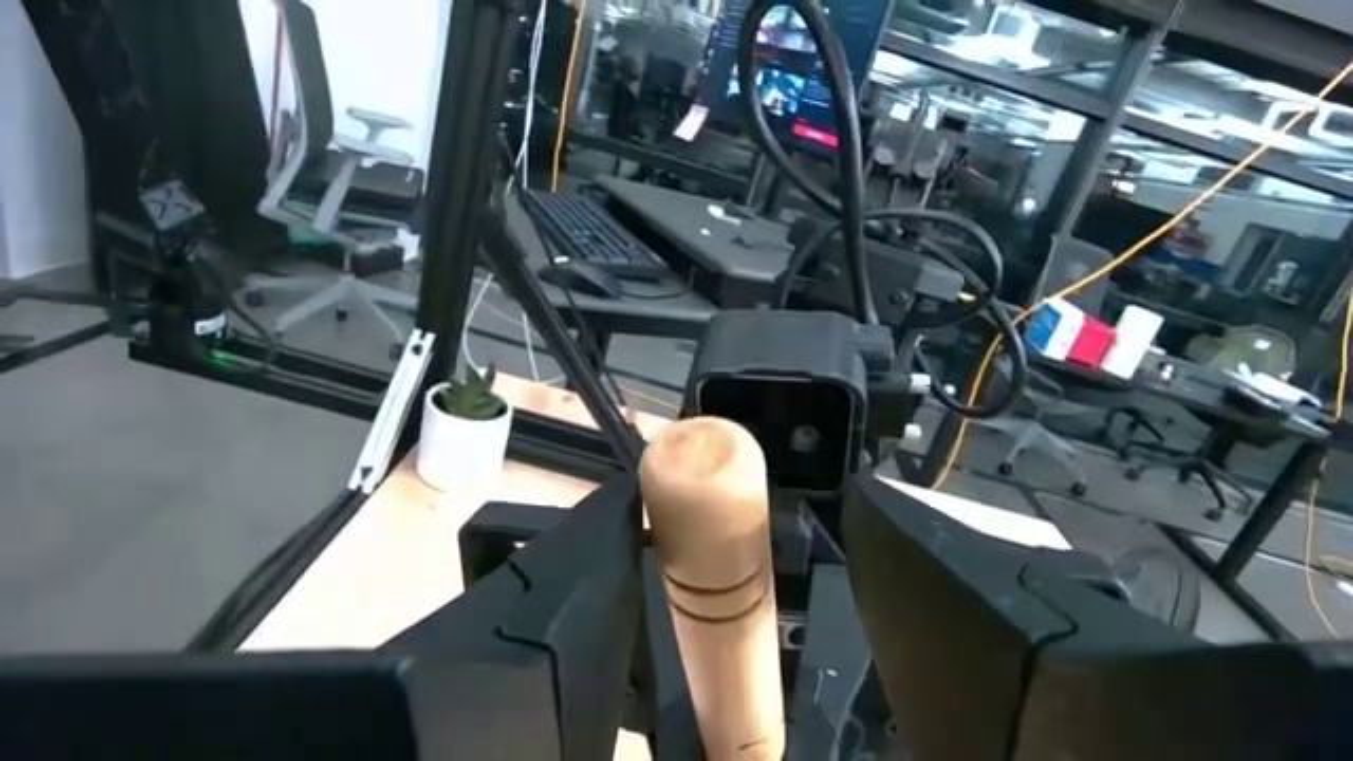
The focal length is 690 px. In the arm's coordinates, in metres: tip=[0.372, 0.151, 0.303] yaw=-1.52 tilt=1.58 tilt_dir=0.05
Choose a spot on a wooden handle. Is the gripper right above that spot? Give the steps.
Wooden handle: pixel (702, 468)
Spot straight below the gripper: (707, 651)
Offset right in the image: about -0.012 m
Offset up in the image: about -0.010 m, ignoring height (the point only appears above the landing spot because of the viewpoint)
Image right, in the arm's axes = (cos(yaw), sin(yaw)) = (cos(-1.52), sin(-1.52)) = (0.051, -0.999)
Image up, in the arm's axes = (-sin(yaw), cos(yaw)) = (0.999, 0.051)
Move = offset right * image right + offset up * image up = -0.012 * (0.051, -0.999) + (-0.010) * (0.999, 0.051) = (-0.011, 0.011) m
Target = tip + move = (0.372, 0.151) + (-0.011, 0.011) = (0.361, 0.162) m
Length of the move = sqrt((-0.011)^2 + 0.011^2) = 0.016 m
Lined up (within 0.02 m)? 0.016 < 0.02, so yes
